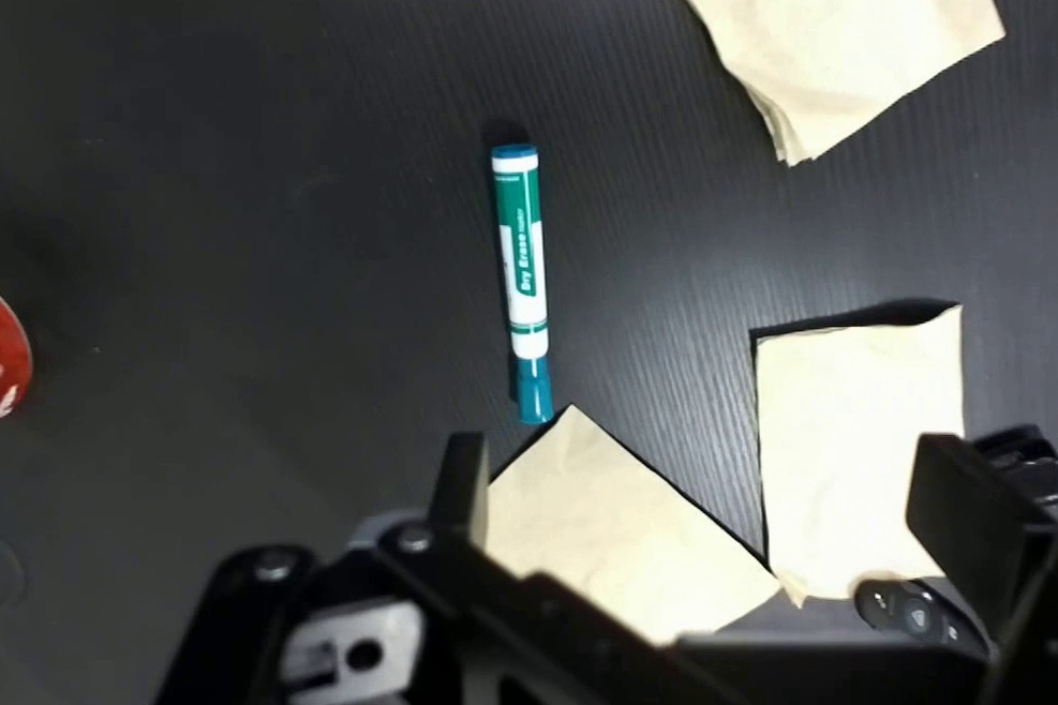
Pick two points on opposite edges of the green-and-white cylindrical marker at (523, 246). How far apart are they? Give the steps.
Actual size ≈ 13.6 cm
Opposite edges: (513, 144), (542, 422)
Size in the image = √((542 - 513)² + (422 - 144)²) = 280 px
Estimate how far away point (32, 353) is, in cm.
37.6
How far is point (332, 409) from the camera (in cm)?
39.6
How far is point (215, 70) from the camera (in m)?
0.33
